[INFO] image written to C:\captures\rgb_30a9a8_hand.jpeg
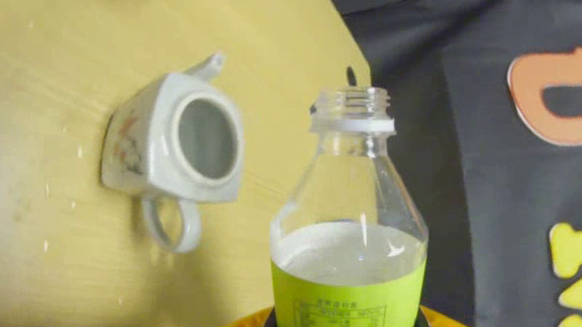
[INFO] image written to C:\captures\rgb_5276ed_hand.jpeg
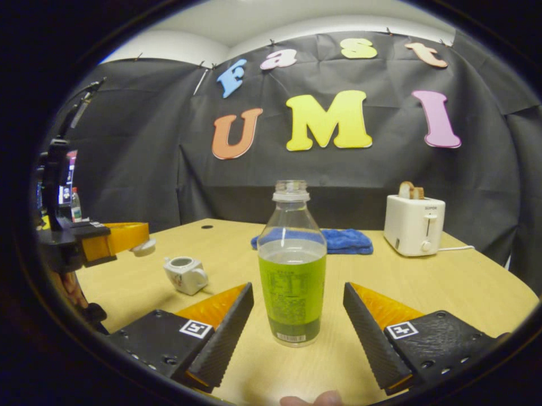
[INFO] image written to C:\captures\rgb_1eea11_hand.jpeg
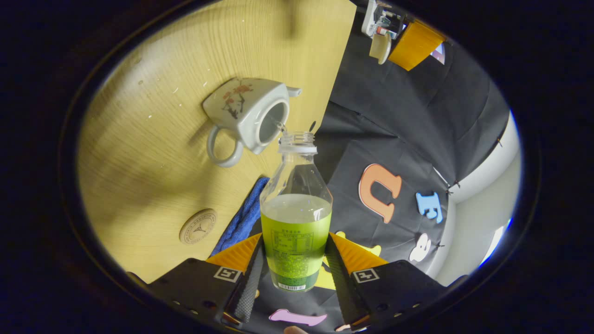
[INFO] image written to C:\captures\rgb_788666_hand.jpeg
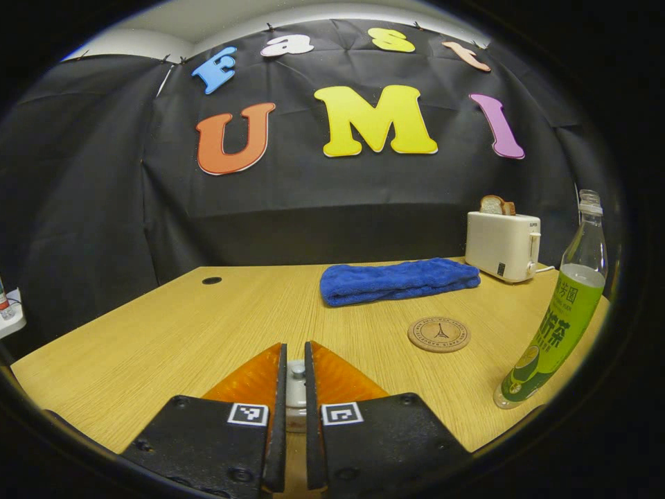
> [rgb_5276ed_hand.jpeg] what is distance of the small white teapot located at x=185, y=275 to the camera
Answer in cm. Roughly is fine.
The camera sees the small white teapot located at x=185, y=275 at a depth of 25cm.
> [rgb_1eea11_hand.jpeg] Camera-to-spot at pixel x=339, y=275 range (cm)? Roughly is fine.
The distance from the camera to the spot at pixel x=339, y=275 is 7cm.
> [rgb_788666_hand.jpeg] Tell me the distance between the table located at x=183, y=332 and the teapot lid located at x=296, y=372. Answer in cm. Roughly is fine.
The vector from the table located at x=183, y=332 to the teapot lid located at x=296, y=372 has a length of 26cm.
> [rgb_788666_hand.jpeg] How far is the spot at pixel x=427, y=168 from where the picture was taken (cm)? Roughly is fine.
Seen from the camera, the spot at pixel x=427, y=168 lies at a depth of 55cm.
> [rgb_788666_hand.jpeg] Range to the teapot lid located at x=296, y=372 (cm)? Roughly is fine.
The photo places the teapot lid located at x=296, y=372 at a depth of 11cm.
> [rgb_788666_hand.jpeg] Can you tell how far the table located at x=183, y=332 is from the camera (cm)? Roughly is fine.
The z-distance from the camera to the table located at x=183, y=332 is 26cm.
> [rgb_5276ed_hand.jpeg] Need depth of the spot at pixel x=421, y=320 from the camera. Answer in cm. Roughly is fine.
Relative to the camera, the spot at pixel x=421, y=320 sits at a depth of 5cm.
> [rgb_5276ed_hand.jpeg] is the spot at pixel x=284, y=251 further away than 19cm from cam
no
